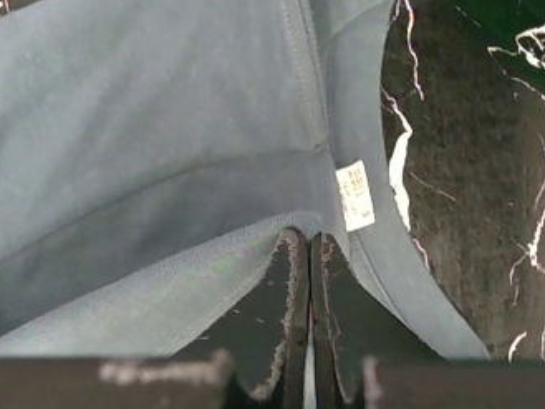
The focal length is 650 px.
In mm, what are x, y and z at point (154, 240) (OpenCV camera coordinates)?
(-48, 15, 275)

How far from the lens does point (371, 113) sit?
0.895ft

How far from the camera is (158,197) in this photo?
272 millimetres

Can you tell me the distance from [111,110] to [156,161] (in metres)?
0.028

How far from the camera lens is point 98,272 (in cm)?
27.6

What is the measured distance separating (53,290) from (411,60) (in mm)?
179

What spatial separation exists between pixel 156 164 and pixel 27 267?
0.225 ft

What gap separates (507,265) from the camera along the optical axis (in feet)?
0.924

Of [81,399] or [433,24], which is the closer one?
[81,399]

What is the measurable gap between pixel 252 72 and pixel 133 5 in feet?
0.179

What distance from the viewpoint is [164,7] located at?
0.863 feet

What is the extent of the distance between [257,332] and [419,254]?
0.202 meters

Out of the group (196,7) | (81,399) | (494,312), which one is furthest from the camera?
(494,312)

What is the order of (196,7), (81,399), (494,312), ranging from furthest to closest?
(494,312), (196,7), (81,399)

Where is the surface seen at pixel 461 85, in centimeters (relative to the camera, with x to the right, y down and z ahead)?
(8.2, -5.2, 27.4)

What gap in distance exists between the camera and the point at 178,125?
268 millimetres

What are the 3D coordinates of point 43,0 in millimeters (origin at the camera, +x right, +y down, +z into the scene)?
(-91, -81, 259)

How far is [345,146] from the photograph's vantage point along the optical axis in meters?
0.275

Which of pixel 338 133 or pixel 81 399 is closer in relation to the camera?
pixel 81 399

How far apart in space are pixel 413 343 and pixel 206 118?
0.194 meters

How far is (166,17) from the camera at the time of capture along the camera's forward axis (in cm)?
26.4

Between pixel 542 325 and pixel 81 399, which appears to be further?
pixel 542 325

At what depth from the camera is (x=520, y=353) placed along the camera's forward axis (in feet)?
0.938
